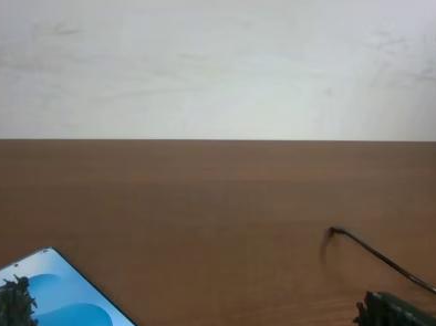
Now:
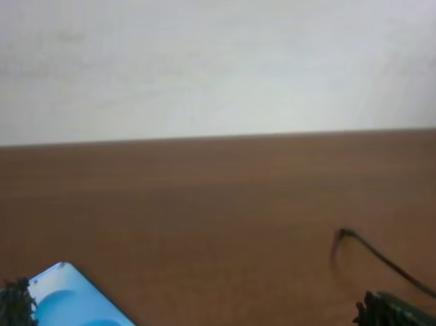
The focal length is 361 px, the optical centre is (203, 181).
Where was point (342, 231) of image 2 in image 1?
[332, 229]
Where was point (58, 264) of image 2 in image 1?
[41, 250]
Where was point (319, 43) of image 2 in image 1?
[311, 51]
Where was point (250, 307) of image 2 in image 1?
[238, 297]
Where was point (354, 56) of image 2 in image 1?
[345, 66]
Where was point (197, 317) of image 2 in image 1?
[184, 306]
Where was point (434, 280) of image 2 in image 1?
[423, 277]
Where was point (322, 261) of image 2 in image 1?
[312, 256]
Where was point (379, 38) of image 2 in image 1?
[368, 49]
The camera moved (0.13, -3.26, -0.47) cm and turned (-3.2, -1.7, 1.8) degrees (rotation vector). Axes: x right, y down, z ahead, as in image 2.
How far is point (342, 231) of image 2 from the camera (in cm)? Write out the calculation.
Match in image 1: (332, 229)
Lens distortion: small
With the camera's turn undone = (332, 229) rotated by (3.2, 1.7, -1.8) degrees = (345, 205)
Shift in y = 205 − 231 = -26 px
Pixels from centre = 205 − 181 = 24 px
Depth = (focal length × move down − pixels from centre × move ahead) / shift = (361 × (-3.26) − 24 × (-0.47)) / (-26) = (-1176.86 − (-11.28)) / (-26) = -1165.58 / (-26) = 44.8 cm
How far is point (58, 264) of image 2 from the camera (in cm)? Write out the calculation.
Match in image 1: (41, 250)
Lens distortion: small
With the camera's turn undone = (41, 250) rotated by (3.2, 1.7, -1.8) degrees = (57, 233)
Shift in y = 233 − 264 = -31 px
Pixels from centre = 233 − 181 = 52 px
Depth = (focal length × move down − pixels from centre × move ahead) / shift = (361 × (-3.26) − 52 × (-0.47)) / (-31) = (-1176.86 − (-24.44)) / (-31) = -1152.42 / (-31) = 37.2 cm
